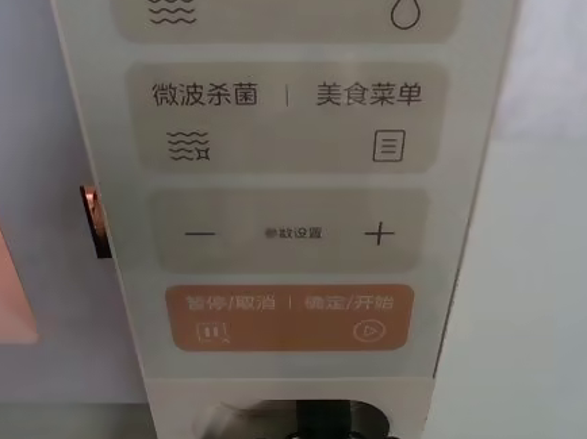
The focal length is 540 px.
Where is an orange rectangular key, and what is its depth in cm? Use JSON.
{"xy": [290, 318], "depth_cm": 13.0}
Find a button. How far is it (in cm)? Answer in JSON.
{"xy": [219, 427], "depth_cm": 15.7}
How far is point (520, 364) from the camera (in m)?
0.230
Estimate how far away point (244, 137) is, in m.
0.102
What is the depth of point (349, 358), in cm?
13.9
